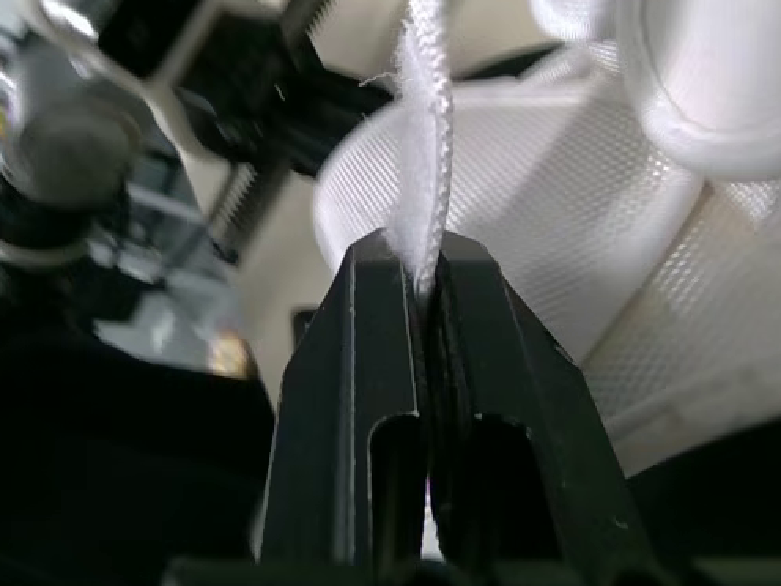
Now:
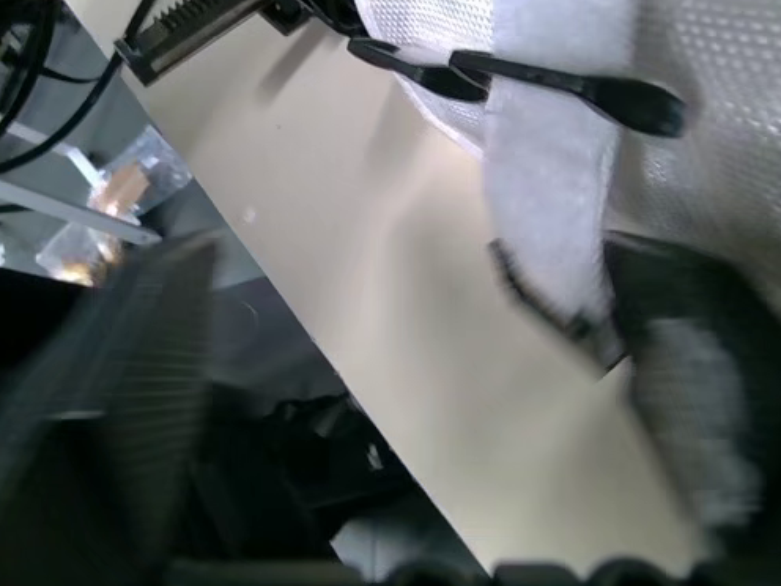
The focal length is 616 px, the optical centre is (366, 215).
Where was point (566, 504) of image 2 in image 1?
out of view
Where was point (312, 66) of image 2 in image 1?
hidden
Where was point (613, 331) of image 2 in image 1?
on the gripper
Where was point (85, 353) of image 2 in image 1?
on the gripper
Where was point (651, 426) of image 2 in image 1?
on the gripper
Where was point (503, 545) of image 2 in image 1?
out of view
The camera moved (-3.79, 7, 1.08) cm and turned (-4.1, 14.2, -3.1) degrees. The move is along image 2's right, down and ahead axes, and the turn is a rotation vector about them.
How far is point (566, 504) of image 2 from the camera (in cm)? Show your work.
In image 1: out of view, so can't triangulate
Estimated depth ~ 11.4 cm
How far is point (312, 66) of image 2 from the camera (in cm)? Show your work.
In image 1: hidden, so can't triangulate
Estimated depth ~ 20.4 cm
